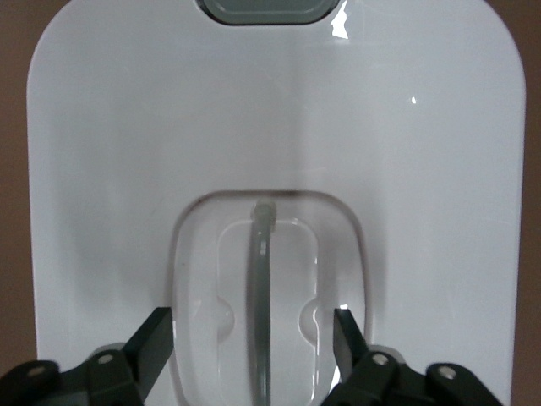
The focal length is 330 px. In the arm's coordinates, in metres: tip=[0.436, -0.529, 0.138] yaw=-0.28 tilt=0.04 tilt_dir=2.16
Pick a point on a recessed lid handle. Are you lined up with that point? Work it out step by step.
Recessed lid handle: pixel (260, 279)
Where the gripper would land: (252, 330)
Gap right in the image ≈ 0.005 m
Gap up in the image ≈ 0.029 m
Image right, in the arm's axes = (cos(yaw), sin(yaw)) = (cos(-0.28), sin(-0.28)) = (0.961, -0.276)
Image up, in the arm's axes = (-sin(yaw), cos(yaw)) = (0.276, 0.961)
Move = gap right · image right + gap up · image up = 0.005 · (0.961, -0.276) + 0.029 · (0.276, 0.961) = (0.013, 0.026) m
Target = tip + move = (0.436, -0.529) + (0.013, 0.026) = (0.449, -0.503) m
Length of the move = √(0.013² + 0.026²) = 0.029 m
Lined up (within 0.02 m)? 0.029 ≥ 0.02, so no
